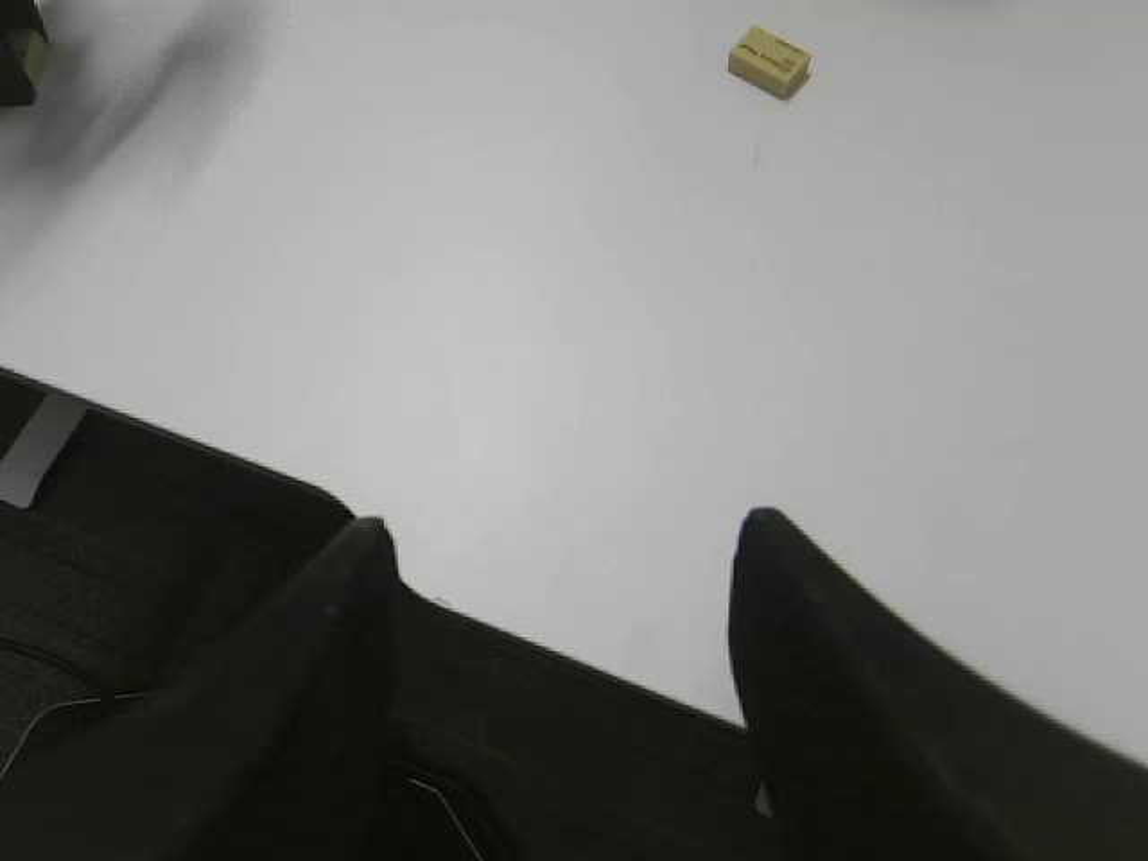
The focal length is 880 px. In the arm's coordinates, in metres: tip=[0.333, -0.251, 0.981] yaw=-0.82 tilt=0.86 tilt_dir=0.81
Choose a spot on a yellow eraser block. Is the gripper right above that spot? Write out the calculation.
Yellow eraser block: at (763, 58)
Going straight down, the gripper lands at: (612, 771)
Offset right in the image ~ 0.082 m
Offset up in the image ~ 0.275 m
Image right, in the arm's axes = (cos(yaw), sin(yaw)) = (cos(-0.82), sin(-0.82)) = (0.682, -0.731)
Image up, in the arm's axes = (-sin(yaw), cos(yaw)) = (0.731, 0.682)
Move = offset right * image right + offset up * image up = 0.082 * (0.682, -0.731) + 0.275 * (0.731, 0.682) = (0.257, 0.128) m
New position = tip + move = (0.333, -0.251) + (0.257, 0.128) = (0.590, -0.123) m
Distance to move = sqrt(0.257**2 + 0.128**2) = 0.287 m
Lined up (within 0.02 m)? 0.287 >= 0.02, so no
